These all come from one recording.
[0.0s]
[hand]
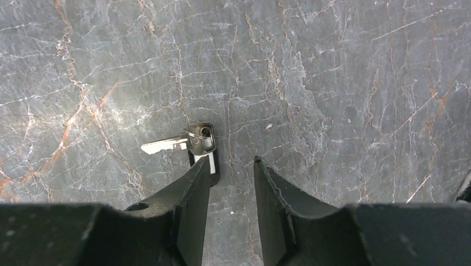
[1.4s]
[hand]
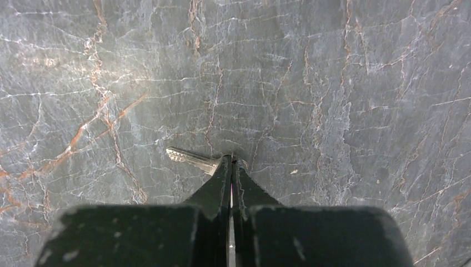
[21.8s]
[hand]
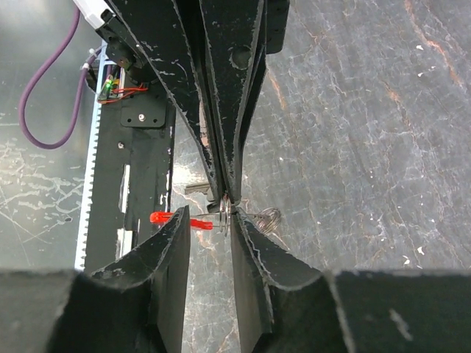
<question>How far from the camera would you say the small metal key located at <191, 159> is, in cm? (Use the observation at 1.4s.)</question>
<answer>16cm</answer>
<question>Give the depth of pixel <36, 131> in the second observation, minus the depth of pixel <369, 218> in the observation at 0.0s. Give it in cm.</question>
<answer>10cm</answer>
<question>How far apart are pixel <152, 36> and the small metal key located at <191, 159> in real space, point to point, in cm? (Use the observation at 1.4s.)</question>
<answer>8cm</answer>
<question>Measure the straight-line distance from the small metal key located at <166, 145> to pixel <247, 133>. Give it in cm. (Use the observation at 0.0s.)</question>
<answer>6cm</answer>
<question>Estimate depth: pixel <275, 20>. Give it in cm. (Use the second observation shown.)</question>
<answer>13cm</answer>
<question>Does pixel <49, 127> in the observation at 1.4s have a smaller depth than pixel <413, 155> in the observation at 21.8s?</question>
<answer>Yes</answer>
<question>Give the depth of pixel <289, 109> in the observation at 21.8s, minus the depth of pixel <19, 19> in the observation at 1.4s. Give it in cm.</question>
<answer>38cm</answer>
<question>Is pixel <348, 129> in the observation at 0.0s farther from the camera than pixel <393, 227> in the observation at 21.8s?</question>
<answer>No</answer>
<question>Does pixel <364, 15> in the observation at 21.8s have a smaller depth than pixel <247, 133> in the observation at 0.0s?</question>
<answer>No</answer>
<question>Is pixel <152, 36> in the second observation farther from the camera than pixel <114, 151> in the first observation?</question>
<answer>No</answer>
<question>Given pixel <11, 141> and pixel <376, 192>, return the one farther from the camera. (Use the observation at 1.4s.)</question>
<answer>Pixel <376, 192></answer>
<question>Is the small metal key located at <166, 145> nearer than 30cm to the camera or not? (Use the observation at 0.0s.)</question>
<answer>Yes</answer>
